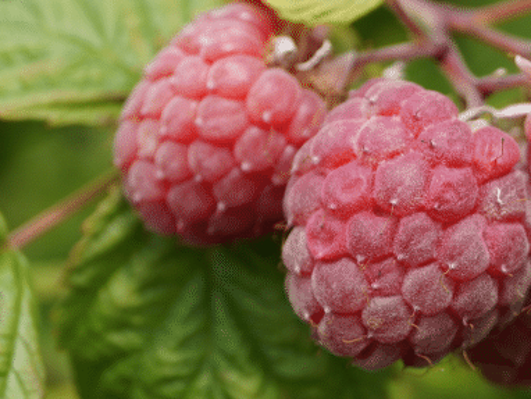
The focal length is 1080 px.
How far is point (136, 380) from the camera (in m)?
0.091
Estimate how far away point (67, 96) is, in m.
0.100
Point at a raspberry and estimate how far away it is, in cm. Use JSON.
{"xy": [410, 230], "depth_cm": 7.3}
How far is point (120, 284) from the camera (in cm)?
9.2
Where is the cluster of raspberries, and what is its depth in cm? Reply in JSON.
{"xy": [442, 195], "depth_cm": 7.4}
